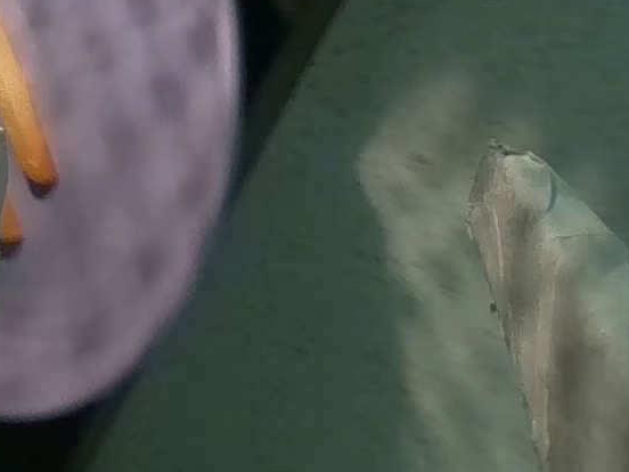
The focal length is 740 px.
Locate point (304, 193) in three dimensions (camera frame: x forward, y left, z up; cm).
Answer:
(22.8, 0.4, 1.3)

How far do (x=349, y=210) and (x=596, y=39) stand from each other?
0.256 feet

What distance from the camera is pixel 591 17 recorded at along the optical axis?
0.192 m

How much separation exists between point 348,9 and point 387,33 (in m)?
0.013

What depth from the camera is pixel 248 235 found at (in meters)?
0.238

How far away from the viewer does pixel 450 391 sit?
0.239 m

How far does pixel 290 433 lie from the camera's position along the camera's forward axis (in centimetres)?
25.9

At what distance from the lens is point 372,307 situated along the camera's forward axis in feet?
0.773

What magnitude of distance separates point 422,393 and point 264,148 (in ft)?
0.297

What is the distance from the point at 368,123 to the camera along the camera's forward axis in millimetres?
217

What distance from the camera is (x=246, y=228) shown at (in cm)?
23.8

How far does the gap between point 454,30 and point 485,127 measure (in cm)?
2.7

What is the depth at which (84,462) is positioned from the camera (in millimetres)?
296

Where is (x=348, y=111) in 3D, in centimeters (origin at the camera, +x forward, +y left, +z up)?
(21.7, -0.9, 3.6)

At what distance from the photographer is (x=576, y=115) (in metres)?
0.201

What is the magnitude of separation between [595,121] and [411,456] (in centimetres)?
11.8

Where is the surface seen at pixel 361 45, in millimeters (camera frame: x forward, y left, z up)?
(210, -12, 54)

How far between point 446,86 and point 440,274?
55 millimetres
